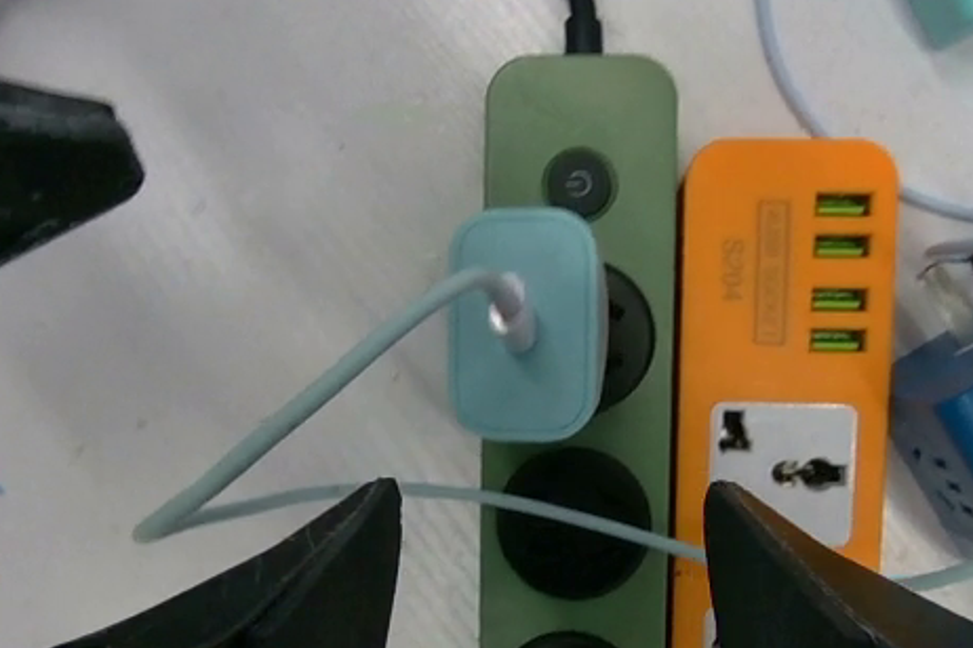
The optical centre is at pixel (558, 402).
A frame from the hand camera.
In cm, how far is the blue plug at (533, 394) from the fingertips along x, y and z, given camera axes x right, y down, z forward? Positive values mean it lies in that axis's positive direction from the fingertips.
[-0.3, -1.9, 0.1]
